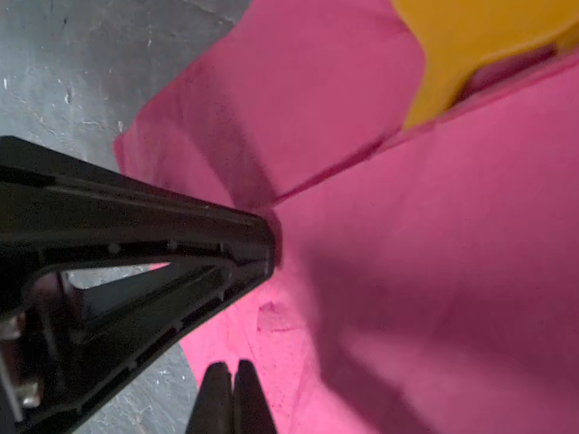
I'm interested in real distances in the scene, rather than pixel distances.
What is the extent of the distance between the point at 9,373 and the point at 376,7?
111 millimetres

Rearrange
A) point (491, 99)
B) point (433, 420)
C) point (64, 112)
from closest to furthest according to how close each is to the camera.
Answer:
1. point (491, 99)
2. point (433, 420)
3. point (64, 112)

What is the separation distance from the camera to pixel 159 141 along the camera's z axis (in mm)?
140

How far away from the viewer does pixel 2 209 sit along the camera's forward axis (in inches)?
2.91

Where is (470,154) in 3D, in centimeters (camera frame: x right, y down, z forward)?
(3.2, -1.1, 7.8)

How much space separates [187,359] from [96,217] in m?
0.095

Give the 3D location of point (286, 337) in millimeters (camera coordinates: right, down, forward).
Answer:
(-2, 33, 125)

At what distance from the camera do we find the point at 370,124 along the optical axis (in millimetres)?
96

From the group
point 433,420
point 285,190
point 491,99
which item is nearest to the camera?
point 491,99

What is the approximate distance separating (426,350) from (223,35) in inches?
3.78

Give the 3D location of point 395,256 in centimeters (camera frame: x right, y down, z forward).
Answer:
(2.2, 0.7, 9.3)

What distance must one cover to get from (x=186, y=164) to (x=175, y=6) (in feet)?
0.168

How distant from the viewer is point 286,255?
11.9 centimetres

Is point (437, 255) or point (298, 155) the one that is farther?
point (298, 155)

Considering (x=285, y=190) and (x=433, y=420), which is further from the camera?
(x=285, y=190)

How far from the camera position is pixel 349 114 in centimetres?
9.8

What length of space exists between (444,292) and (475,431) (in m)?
0.026

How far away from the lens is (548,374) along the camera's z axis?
80mm

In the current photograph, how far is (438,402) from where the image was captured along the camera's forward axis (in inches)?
3.69

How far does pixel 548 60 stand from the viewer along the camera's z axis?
0.072m

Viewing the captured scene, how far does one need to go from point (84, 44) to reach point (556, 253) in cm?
17.8

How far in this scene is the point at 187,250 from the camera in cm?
10.2

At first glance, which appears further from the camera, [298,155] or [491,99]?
[298,155]
